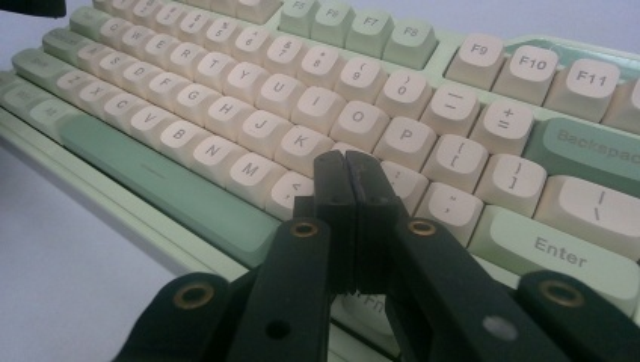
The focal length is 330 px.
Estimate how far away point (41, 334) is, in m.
0.12
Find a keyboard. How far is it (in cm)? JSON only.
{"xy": [180, 101], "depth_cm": 14.1}
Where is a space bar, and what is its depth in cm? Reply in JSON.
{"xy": [236, 228], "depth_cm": 10.8}
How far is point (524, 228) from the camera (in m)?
0.10
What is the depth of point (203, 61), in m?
0.15
